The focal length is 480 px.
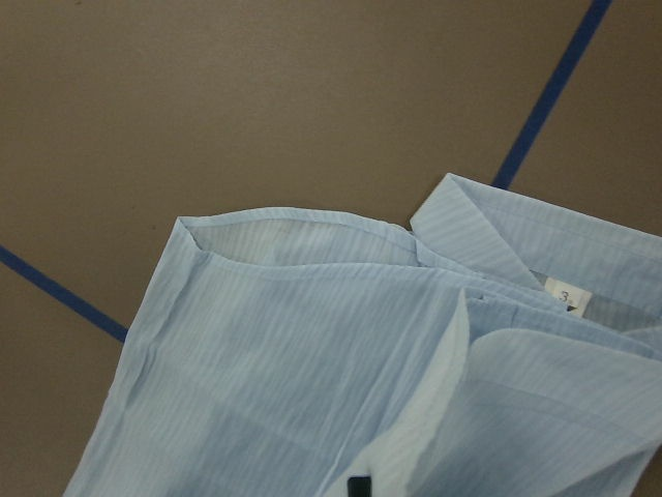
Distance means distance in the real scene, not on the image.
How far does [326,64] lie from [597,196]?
183 millimetres

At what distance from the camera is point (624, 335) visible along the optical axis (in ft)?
0.89

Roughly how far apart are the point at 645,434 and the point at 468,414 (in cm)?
9.2

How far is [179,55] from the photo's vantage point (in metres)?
0.33

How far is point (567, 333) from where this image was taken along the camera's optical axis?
0.28 metres

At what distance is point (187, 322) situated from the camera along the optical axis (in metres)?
0.32

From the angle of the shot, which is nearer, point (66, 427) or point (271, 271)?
point (271, 271)

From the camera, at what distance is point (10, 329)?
1.115 ft

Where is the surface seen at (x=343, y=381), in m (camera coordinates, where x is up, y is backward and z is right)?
(-0.083, -0.297, 0.007)

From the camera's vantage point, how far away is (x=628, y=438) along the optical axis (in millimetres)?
253

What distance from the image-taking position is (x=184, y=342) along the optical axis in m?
0.32

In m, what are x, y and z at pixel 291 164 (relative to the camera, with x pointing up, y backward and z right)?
(0.054, -0.310, -0.027)

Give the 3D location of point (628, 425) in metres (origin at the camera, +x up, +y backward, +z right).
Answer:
(-0.095, -0.254, 0.158)

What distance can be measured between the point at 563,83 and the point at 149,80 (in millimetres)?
269

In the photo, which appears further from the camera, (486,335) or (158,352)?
(158,352)

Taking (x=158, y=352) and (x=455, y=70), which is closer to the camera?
(x=455, y=70)

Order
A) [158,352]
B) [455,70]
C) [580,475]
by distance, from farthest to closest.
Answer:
[158,352] → [455,70] → [580,475]

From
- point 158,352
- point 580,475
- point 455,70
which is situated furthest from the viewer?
point 158,352

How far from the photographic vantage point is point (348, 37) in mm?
303

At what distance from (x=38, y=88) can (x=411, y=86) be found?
26.7 cm

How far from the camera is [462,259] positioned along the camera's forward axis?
0.946 ft

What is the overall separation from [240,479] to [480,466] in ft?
0.48

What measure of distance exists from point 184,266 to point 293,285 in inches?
3.01
